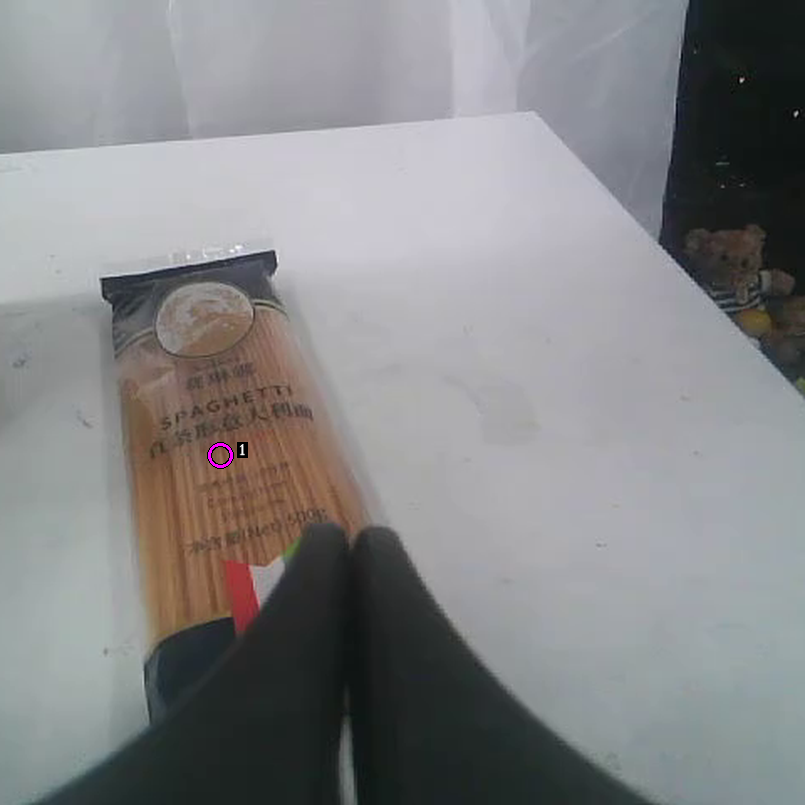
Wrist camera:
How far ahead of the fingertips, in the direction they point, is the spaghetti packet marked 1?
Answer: The spaghetti packet marked 1 is 20.2 cm ahead.
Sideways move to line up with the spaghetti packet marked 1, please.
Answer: About 5.1 cm to the left.
